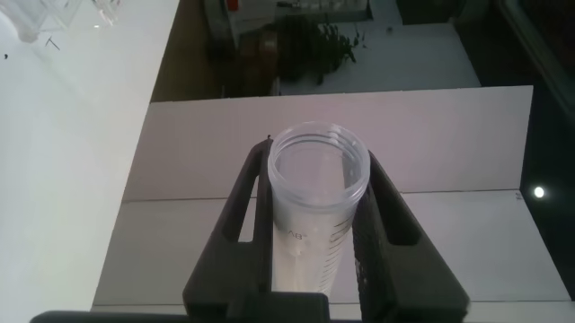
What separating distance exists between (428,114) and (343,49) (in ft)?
10.693

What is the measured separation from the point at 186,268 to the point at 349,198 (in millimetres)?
1084

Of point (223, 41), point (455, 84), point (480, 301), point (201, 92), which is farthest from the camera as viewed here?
point (455, 84)

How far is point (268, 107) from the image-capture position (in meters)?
1.115

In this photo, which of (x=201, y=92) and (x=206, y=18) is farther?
(x=206, y=18)

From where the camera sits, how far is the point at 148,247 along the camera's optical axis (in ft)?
3.581

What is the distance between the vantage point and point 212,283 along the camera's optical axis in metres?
0.067

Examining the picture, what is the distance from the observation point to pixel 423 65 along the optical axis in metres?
4.071

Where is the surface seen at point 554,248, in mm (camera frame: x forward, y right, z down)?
(3090, 2885, 892)

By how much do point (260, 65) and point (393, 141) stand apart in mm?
2565

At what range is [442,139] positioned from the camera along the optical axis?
1121mm

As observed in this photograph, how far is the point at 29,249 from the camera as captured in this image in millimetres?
216

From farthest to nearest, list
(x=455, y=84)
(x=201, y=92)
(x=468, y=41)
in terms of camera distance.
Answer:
(x=468, y=41) → (x=455, y=84) → (x=201, y=92)

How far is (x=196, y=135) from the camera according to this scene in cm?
114.6

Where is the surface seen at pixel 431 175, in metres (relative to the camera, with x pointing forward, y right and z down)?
(1.156, 0.582, 0.042)

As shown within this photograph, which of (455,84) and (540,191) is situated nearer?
(540,191)

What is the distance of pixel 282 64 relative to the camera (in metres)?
3.822

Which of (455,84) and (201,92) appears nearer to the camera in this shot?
(201,92)

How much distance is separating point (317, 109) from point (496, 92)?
0.666 m

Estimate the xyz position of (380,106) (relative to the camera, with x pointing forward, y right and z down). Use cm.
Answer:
(109.8, 35.8, -22.1)

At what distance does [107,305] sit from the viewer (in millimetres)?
984

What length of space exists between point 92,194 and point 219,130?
2.866ft

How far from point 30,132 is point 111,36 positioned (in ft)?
0.524
